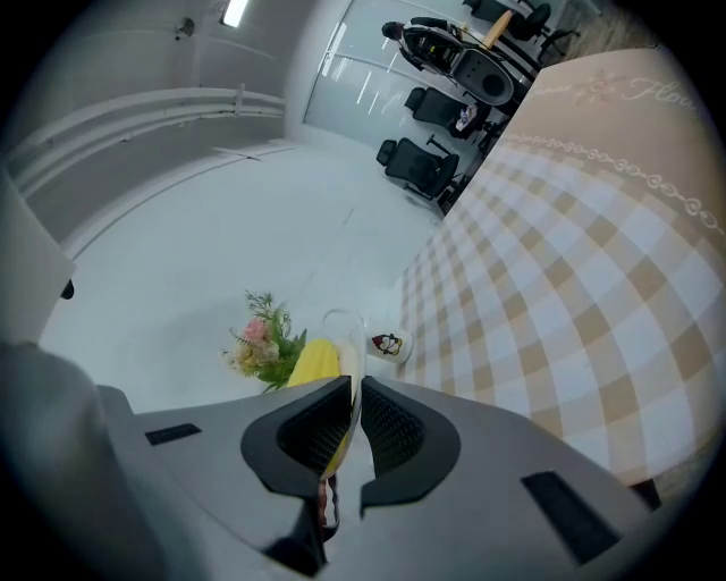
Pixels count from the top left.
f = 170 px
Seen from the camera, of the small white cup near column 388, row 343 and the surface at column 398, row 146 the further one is the surface at column 398, row 146.
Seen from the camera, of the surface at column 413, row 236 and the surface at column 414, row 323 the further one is the surface at column 413, row 236.
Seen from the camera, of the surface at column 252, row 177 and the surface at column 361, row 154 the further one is the surface at column 361, row 154.
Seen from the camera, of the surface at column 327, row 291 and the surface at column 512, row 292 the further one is the surface at column 327, row 291.
